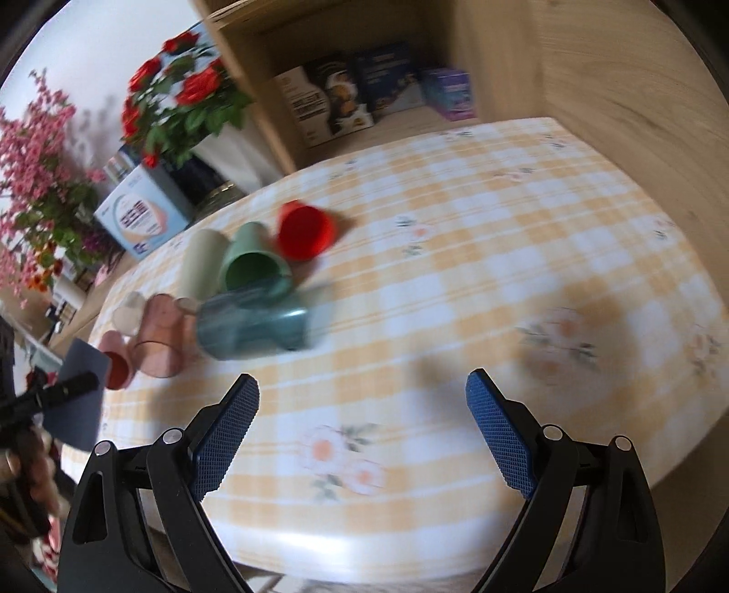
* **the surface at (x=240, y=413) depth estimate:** 93 mm
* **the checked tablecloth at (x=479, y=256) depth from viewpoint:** 256 mm
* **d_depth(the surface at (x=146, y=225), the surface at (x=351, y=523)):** 468 mm
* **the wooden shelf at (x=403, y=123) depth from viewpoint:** 583 mm
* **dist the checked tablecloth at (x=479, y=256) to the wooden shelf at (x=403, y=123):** 511 mm
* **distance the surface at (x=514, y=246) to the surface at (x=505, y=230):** 26 mm
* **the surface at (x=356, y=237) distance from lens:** 330 mm
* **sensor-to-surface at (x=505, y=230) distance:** 263 mm
